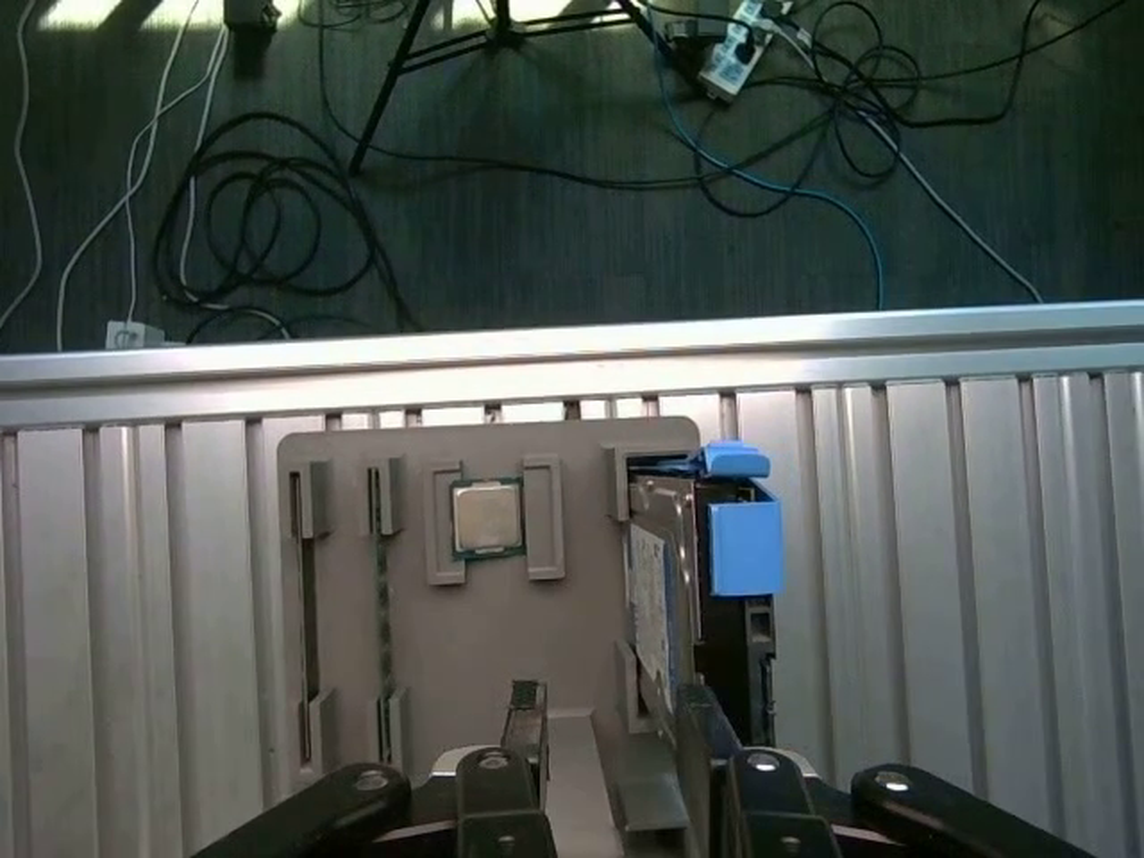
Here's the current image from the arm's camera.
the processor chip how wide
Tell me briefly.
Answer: It measures about 3.2 centimeters.
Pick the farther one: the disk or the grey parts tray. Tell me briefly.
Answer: The grey parts tray is the farther one.
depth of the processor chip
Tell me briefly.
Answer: About 33.9 centimeters.
